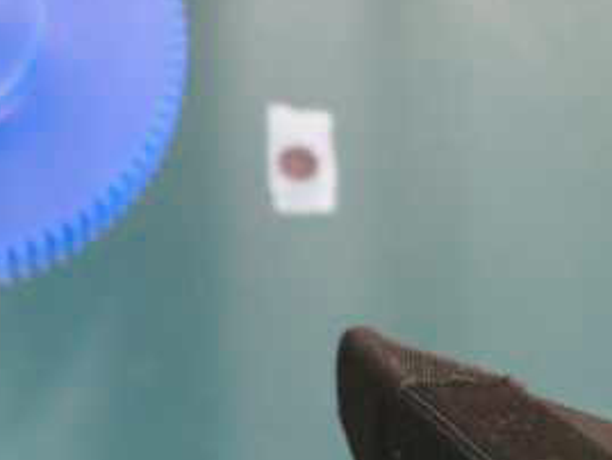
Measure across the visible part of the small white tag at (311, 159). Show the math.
Physical size ≈ 1.8 cm
Edge pixels: (269, 159), (335, 159)
Size in the image = 335 − 269 = 66 px
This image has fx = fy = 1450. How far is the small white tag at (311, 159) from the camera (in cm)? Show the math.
Distance from the camera = focal length × physical size / size in the image = 1450 × 1.8 / 66 = 39.5 cm
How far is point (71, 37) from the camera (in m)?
0.346
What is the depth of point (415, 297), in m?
0.382
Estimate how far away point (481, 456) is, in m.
0.120
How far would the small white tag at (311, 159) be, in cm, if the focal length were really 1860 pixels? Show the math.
Distance from the camera = focal length × physical size / size in the image = 1860 × 1.8 / 66 = 50.7 cm
